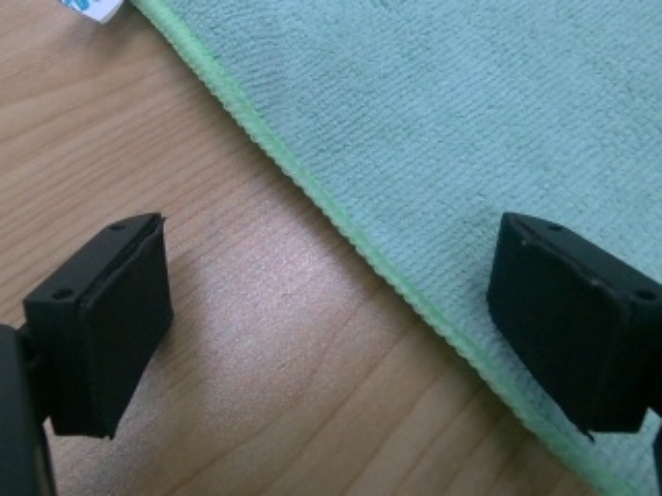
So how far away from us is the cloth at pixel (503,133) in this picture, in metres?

0.111 metres

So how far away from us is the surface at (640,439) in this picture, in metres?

0.089 metres

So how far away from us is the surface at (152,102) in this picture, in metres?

0.120 metres

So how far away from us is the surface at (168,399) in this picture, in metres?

0.095 metres

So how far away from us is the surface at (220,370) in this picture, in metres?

0.097 metres

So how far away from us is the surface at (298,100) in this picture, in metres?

0.109 metres

